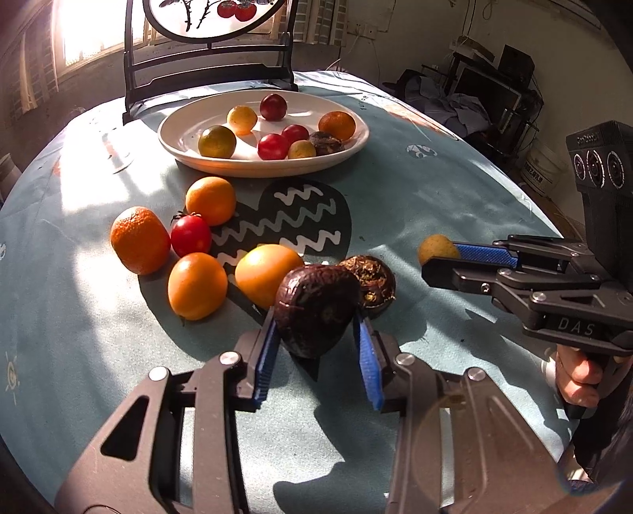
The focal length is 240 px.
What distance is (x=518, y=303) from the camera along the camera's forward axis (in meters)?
0.08

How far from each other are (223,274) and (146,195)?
142mm

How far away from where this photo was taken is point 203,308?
0.12m

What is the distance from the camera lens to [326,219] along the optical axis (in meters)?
0.20

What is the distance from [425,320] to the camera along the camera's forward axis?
0.505 feet

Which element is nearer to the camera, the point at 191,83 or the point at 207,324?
the point at 207,324

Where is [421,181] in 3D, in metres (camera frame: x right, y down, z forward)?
(0.127, -0.083, 0.265)

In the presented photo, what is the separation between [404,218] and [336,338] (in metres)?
0.15

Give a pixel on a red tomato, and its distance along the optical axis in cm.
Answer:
(191, 233), 14.5 cm

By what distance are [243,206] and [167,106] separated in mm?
366

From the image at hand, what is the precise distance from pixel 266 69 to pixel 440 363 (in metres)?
0.59

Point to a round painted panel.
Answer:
(209, 23)

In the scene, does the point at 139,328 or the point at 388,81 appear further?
the point at 388,81

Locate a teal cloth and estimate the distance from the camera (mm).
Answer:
(435,185), 265 mm

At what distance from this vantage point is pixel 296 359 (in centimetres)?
12.6

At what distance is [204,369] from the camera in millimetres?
70

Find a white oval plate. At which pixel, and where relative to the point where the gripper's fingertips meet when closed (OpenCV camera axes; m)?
[178, 138], offset (-0.166, -0.170, 0.105)

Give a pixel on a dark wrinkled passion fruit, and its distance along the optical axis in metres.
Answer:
(316, 310), 0.107 metres

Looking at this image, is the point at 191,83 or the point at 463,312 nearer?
the point at 463,312

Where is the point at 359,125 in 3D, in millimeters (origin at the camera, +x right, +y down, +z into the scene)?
(55, -164, 286)

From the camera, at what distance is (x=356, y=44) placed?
0.92 meters

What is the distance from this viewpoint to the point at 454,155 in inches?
13.26
